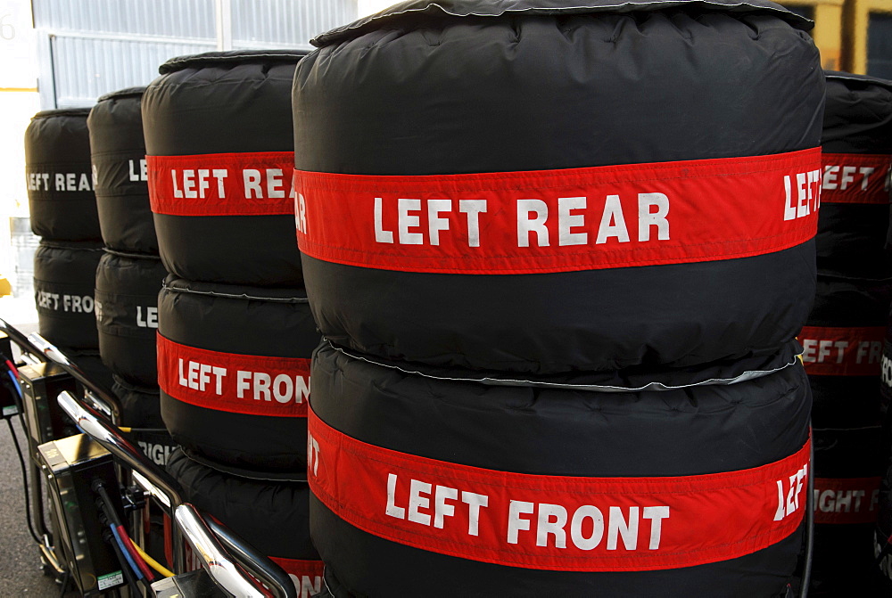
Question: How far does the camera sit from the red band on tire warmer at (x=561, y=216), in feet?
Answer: Looks like 6.1 ft.

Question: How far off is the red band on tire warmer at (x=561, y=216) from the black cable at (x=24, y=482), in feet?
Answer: That's roughly 6.1 ft.

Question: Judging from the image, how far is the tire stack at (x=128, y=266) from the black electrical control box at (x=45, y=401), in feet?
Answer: I'd say 1.7 ft.

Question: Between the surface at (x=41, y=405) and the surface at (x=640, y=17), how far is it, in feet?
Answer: I'd say 5.3 ft.

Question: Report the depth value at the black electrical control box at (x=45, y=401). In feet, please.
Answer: Roughly 9.0 ft from the viewpoint.

